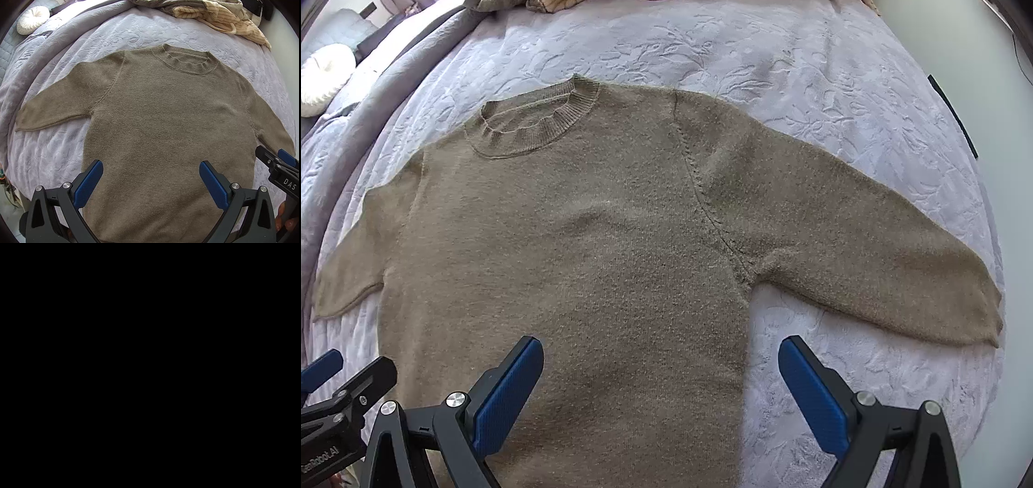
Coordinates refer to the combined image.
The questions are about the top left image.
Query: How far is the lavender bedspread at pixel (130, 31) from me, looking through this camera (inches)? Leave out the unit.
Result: 10.9
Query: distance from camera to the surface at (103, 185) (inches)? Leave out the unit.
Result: 7.5
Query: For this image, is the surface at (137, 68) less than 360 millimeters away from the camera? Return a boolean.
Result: true
